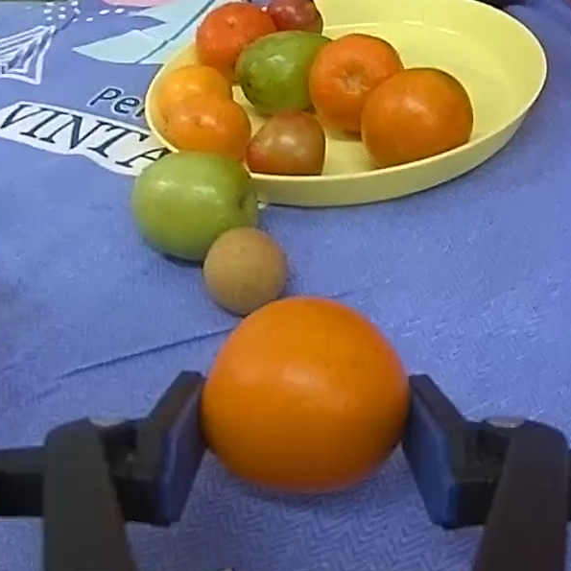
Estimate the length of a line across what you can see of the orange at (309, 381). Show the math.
Real size ~ 3.5 cm
Endpoints: (280, 490), (332, 300)
Apparent size = sqrt((332 - 280)**2 + (490 - 300)**2) = 197 px
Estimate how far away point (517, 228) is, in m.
0.24
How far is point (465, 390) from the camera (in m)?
0.19
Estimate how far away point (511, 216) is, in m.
0.25
